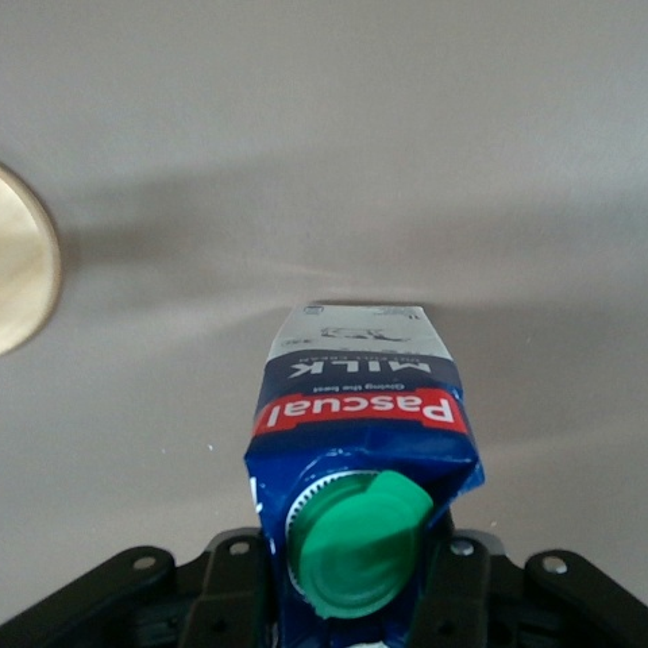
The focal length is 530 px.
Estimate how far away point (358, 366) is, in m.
0.18
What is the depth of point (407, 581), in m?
0.12
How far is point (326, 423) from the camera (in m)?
0.13
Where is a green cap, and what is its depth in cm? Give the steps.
Position in the image: (355, 533)
Edge pixels: (305, 595), (415, 485)
Span in the image = sqrt((415 - 305)^2 + (595 - 485)^2) = 156 px
True span: about 3.5 cm
Distance = focal length * true span / span in the image = 530 * 3.5 / 156 = 11.9 cm
